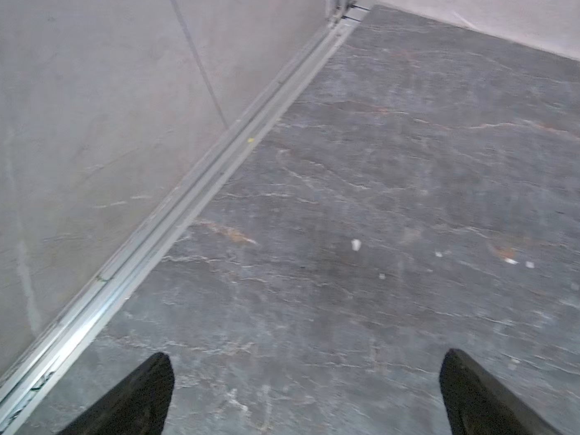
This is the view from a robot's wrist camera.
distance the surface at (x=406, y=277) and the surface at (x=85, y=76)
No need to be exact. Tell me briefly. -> approx 30cm
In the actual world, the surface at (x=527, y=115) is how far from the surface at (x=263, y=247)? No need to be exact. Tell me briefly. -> Straight line: 31cm.
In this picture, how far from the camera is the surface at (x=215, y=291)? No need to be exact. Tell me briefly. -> Estimated at 25cm.
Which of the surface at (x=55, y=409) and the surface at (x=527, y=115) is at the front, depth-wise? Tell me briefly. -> The surface at (x=55, y=409) is in front.
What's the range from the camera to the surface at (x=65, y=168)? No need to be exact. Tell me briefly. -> Roughly 24cm.
